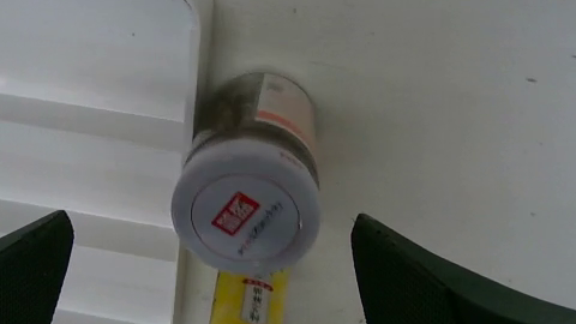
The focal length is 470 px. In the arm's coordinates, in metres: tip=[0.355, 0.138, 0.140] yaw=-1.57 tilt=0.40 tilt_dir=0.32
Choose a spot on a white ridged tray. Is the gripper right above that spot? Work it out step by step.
White ridged tray: at (23, 87)
Where the gripper would land: (226, 168)
Offset right in the image ≈ -0.132 m
Offset up in the image ≈ -0.004 m
Image right, in the arm's axes = (cos(yaw), sin(yaw)) = (cos(-1.57), sin(-1.57)) = (0.001, -1.000)
Image up, in the arm's axes = (-sin(yaw), cos(yaw)) = (1.000, 0.001)
Move = offset right × image right + offset up × image up = -0.132 × (0.001, -1.000) + (-0.004) × (1.000, 0.001) = (-0.004, 0.132) m
Target = tip + move = (0.355, 0.138) + (-0.004, 0.132) = (0.351, 0.270) m
Length of the move = √((-0.004)² + 0.132²) = 0.132 m
Lined up (within 0.02 m)? 0.132 ≥ 0.02, so no
